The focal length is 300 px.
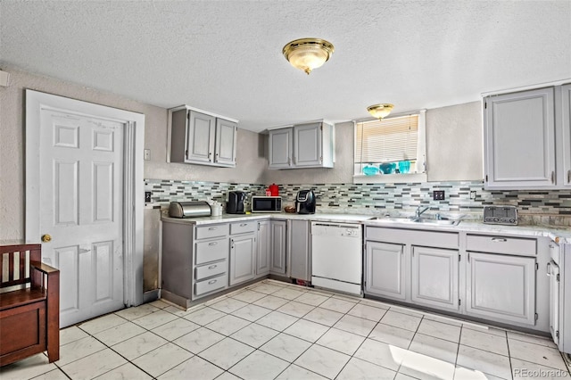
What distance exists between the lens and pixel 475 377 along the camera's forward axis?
1.92 m

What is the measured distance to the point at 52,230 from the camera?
8.61 ft

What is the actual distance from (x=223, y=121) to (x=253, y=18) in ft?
7.61

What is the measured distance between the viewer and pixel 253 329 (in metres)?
2.60

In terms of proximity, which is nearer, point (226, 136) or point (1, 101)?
point (1, 101)

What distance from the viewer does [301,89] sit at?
288 cm

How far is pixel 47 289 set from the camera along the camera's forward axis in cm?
208

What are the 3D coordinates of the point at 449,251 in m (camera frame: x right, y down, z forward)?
(1.57, 0.58, 2.83)

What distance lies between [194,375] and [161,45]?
2223 millimetres

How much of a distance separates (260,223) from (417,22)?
9.42 ft

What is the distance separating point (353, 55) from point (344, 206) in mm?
2405

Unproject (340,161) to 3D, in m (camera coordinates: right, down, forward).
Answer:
(0.79, -0.42, 4.27)

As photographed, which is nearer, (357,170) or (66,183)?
(66,183)

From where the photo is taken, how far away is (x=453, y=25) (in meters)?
1.76

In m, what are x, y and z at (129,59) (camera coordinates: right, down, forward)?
(-1.18, -0.99, 2.24)

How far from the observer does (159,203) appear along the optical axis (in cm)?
344

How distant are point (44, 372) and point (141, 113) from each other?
95.8 inches

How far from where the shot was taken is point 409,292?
3.05 m

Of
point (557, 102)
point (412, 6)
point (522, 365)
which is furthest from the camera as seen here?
point (557, 102)

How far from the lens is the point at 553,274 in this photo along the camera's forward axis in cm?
225

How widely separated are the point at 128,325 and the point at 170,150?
1.92 m

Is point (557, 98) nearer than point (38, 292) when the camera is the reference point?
No

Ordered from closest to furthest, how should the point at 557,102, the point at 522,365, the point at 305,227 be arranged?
the point at 522,365 → the point at 557,102 → the point at 305,227
